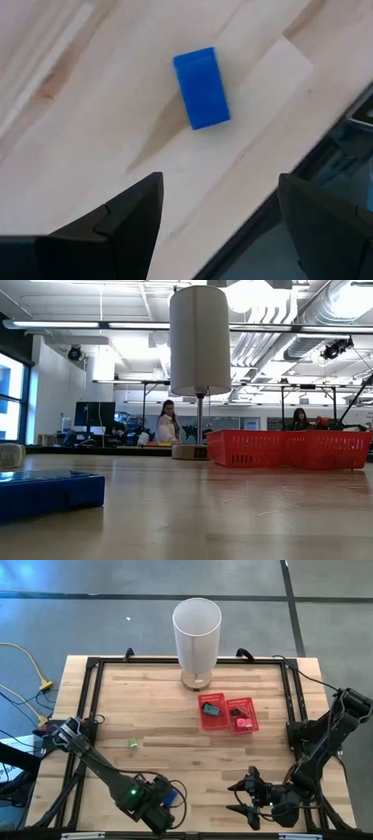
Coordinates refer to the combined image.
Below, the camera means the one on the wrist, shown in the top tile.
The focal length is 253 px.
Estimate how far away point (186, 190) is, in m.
0.242
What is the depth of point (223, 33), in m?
0.216
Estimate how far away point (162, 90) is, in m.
0.222
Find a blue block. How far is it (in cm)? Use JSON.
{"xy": [202, 88], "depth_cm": 20.8}
